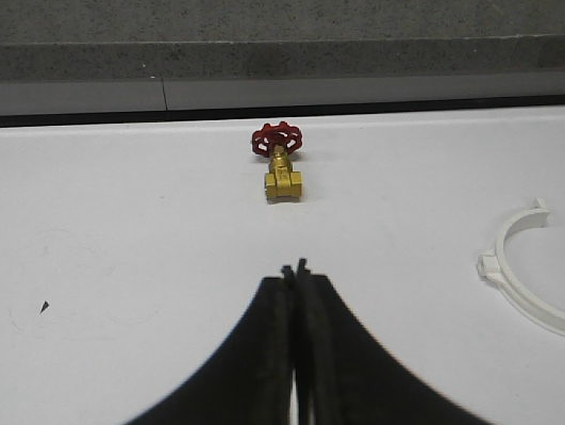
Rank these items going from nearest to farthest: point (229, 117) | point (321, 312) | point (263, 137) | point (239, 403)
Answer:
point (239, 403)
point (321, 312)
point (263, 137)
point (229, 117)

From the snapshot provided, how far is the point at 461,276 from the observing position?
0.44 metres

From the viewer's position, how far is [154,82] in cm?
55.3

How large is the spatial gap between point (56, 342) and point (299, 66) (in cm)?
34.4

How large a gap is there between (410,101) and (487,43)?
0.11m

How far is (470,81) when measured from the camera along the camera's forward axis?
59.5cm

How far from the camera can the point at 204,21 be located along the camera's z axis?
52.9 cm

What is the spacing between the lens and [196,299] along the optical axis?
422 mm

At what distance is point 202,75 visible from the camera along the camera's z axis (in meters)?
0.54

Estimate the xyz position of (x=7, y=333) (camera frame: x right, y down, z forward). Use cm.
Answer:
(-20.4, 9.0, 39.8)

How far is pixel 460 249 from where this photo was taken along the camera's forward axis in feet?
1.52

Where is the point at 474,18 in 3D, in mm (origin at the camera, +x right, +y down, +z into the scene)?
(211, -214, 567)

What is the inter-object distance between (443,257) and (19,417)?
0.34m

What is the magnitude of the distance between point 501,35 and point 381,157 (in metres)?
0.18

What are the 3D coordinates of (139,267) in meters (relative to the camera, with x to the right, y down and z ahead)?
(-0.119, 0.046, 0.443)

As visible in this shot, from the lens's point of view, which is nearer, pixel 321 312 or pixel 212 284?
pixel 321 312

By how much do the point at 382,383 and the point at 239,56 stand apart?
0.49 metres

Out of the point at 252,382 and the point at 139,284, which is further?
the point at 139,284

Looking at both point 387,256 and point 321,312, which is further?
point 387,256

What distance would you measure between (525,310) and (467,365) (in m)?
0.07

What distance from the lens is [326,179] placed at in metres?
0.52

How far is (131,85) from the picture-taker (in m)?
0.55

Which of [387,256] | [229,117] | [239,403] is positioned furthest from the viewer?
[229,117]
